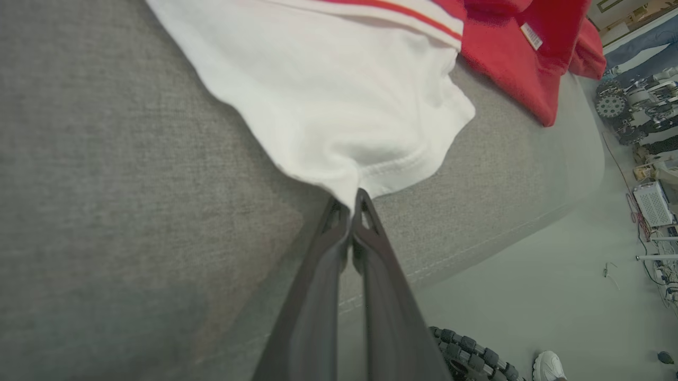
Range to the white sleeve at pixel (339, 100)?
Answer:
About 10.9 cm from the camera.
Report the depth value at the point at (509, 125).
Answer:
The camera is 21.7 cm from the point at (509, 125).
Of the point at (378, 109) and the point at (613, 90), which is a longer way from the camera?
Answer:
The point at (613, 90) is the more distant one.
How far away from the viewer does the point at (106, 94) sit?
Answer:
I'd say 7.2 cm.
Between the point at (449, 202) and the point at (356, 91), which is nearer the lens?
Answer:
Pretty sure it's the point at (356, 91).
